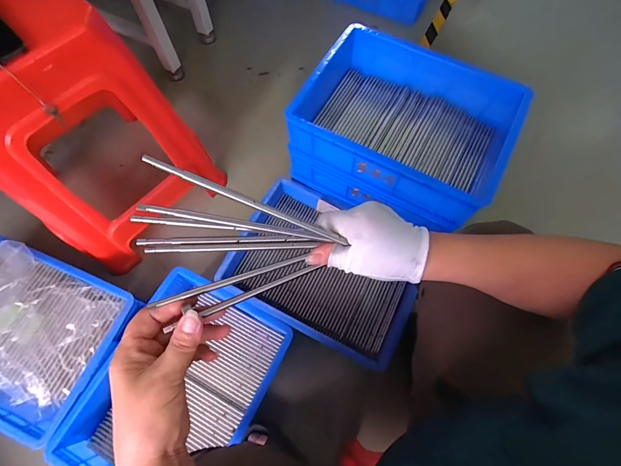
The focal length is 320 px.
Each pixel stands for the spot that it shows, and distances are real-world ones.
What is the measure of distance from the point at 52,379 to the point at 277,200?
22.75 inches

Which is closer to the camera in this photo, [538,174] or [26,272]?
[26,272]

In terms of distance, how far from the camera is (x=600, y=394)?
21.3 cm

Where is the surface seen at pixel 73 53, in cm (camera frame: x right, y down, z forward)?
(-34.7, -26.2, 46.3)

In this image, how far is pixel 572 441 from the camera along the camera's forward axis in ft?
0.623

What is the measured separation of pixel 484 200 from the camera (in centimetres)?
52.2

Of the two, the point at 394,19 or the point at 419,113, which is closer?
the point at 419,113

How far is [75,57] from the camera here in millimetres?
468

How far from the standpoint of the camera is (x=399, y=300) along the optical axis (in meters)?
0.694

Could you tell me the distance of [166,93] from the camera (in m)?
0.997

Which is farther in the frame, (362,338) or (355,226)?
(362,338)

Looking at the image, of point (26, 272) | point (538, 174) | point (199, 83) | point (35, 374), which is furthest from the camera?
point (538, 174)

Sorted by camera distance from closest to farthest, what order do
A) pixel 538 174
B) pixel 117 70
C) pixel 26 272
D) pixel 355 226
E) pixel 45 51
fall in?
pixel 355 226
pixel 45 51
pixel 117 70
pixel 26 272
pixel 538 174

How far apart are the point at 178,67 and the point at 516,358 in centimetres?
110.6

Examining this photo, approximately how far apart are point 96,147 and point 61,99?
0.511 m

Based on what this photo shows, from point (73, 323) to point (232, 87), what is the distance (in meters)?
0.779

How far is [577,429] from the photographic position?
19.6 centimetres

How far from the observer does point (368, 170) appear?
2.070 ft

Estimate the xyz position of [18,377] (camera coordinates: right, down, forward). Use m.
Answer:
(-0.552, 0.273, 0.598)

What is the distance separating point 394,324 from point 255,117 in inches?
28.00

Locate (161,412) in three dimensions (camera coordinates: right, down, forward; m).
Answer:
(-0.114, 0.136, 0.241)

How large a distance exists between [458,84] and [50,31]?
2.321 ft

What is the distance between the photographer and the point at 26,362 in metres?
0.608
